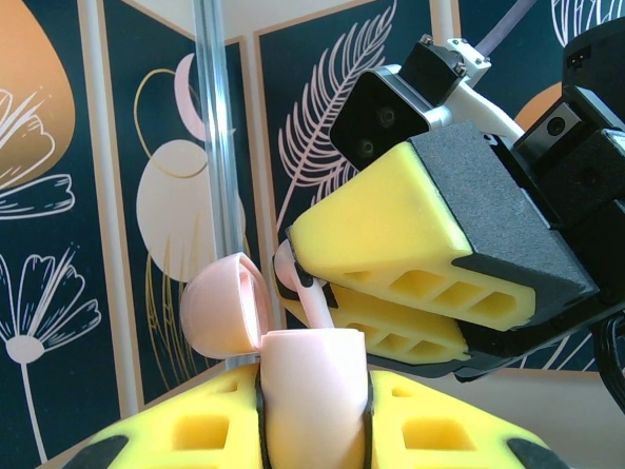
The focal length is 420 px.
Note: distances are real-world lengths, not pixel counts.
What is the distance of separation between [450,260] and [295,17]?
0.774m

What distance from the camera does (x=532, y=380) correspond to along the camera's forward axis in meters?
0.627

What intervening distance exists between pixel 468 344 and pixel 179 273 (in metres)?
0.638

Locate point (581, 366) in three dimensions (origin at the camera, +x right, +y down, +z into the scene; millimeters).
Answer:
(392, 192, 601)

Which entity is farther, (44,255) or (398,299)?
(44,255)

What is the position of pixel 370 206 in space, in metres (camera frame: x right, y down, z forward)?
(0.014, -0.007, 0.100)

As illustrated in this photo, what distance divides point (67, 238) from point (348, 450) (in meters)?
0.554

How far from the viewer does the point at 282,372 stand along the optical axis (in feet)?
0.246

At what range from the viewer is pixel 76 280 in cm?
52.5

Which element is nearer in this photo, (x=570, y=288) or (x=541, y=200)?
(x=570, y=288)

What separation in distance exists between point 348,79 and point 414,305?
0.676 metres

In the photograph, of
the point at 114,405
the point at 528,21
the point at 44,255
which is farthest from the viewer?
the point at 528,21

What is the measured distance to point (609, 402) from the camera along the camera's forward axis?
1.932 ft

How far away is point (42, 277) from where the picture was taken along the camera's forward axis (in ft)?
1.594

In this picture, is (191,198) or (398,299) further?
(191,198)

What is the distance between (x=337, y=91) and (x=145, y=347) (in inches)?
20.57

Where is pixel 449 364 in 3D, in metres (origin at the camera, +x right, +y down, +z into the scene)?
(0.045, 0.042, 0.135)

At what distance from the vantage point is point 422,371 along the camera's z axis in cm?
14.0

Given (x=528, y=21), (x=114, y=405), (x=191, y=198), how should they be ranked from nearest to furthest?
(x=114, y=405)
(x=528, y=21)
(x=191, y=198)

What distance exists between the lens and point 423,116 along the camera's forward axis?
16.5 cm

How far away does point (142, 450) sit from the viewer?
2.40 inches

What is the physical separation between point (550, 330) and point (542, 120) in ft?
0.225

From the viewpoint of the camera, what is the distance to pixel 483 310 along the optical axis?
0.108 meters
